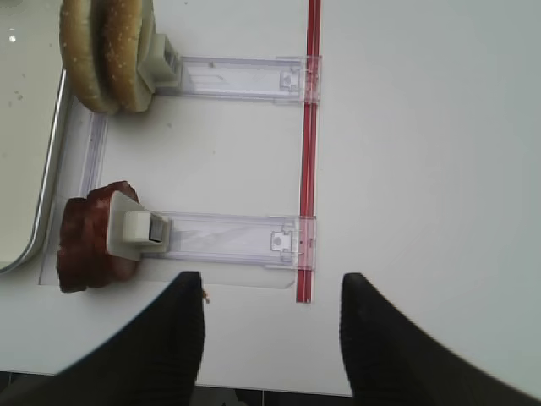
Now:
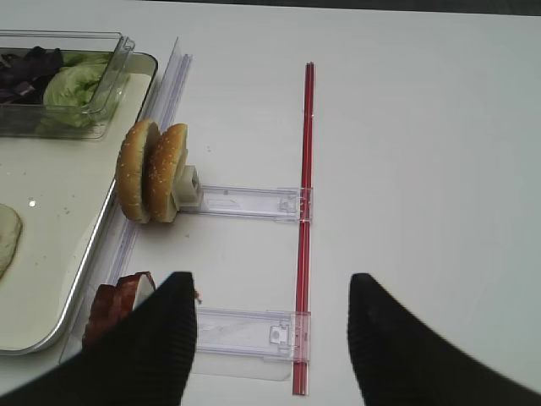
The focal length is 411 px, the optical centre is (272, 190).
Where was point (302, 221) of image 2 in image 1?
[307, 102]
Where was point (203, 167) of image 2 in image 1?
[179, 30]
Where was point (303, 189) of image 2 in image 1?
[308, 57]
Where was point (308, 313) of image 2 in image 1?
[313, 217]
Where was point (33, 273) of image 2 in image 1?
out of view
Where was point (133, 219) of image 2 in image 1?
[96, 111]
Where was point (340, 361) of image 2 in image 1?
[348, 267]
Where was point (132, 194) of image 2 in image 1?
[86, 85]
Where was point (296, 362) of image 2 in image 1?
[300, 269]
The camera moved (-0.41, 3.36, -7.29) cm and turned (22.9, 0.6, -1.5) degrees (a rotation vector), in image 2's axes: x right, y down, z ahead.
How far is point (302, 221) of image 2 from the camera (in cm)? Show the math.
Match in image 1: (307, 102)
Lens distortion: small
With the camera's turn undone = (307, 102) rotated by (-22.9, -0.6, 1.5) degrees = (303, 269)
Parallax in y = 269 - 221 = 48 px
Pixels from centre = 269 - 190 = 79 px
Depth = (focal length · move down - pixels from centre · move ahead) / parallax = (411 · 3.36 - 79 · (-7.29)) / 48 = (1380.96 - (-575.91)) / 48 = 1956.87 / 48 = 40.8 cm
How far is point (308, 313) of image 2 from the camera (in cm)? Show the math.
Match in image 1: (313, 217)
Lens distortion: small
With the camera's turn undone = (313, 217) rotated by (-22.9, -0.6, 1.5) degrees = (310, 397)
Parallax in y = 397 - 313 = 84 px
Pixels from centre = 397 - 190 = 207 px
Depth = (focal length · move down - pixels from centre · move ahead) / parallax = (411 · 3.36 - 207 · (-7.29)) / 84 = (1380.96 - (-1509.03)) / 84 = 2889.99 / 84 = 34.4 cm
